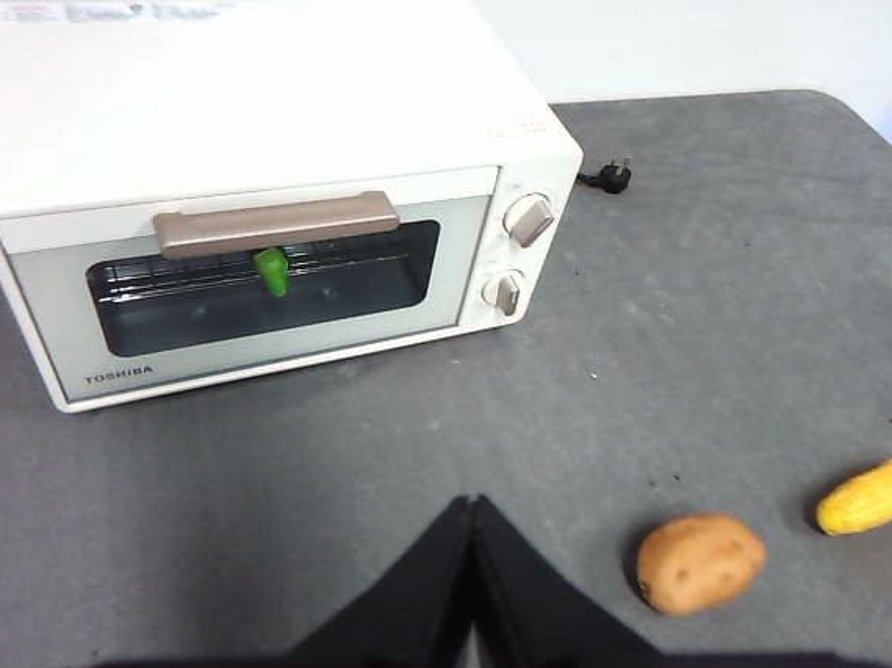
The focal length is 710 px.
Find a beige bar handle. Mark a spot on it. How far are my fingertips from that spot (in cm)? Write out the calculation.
Where the fingertips would meet: pixel (476, 547), depth ≈ 12.3 cm
Beige bar handle: pixel (274, 227), depth ≈ 39.9 cm
Forward = object depth - fingertip depth = 39.9 - 12.3 = 27.6 cm
Right of the fingertips ≈ -11.1 cm
Down from the fingertips ≈ -11.3 cm
Straight-line distance = sqrt(forward^2 + right^2 + down^2) = sqrt(27.6^2 + (-11.1)^2 + (-11.3)^2) = 31.8 cm
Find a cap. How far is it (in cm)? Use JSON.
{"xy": [273, 271], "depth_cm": 47.5}
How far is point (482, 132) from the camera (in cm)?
47.3
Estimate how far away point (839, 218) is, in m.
0.87
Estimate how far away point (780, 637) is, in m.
0.52
